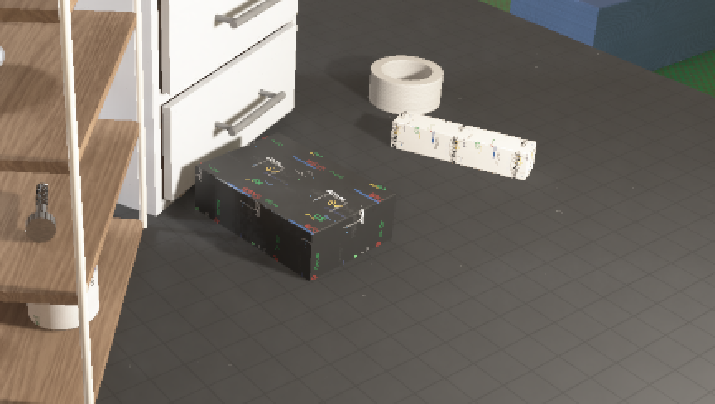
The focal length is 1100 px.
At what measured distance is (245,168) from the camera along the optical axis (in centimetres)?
133.2

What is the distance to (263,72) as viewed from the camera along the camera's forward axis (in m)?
1.476

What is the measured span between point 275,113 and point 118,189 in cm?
46.3

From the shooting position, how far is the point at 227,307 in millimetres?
1195

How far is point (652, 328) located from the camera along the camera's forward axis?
48.11 inches

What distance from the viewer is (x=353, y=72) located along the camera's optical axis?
1750 mm

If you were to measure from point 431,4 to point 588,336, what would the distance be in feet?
3.214

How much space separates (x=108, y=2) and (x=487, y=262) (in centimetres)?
53.1

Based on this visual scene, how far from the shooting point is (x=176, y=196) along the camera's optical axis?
1.351 metres

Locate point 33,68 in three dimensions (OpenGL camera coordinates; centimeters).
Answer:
(-31.2, 12.8, -103.6)

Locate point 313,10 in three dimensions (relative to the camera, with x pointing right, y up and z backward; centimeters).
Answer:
(-7.8, 34.4, -197.2)

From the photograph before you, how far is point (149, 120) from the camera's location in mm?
1277

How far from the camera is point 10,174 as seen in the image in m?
1.122

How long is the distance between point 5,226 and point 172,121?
1.005ft
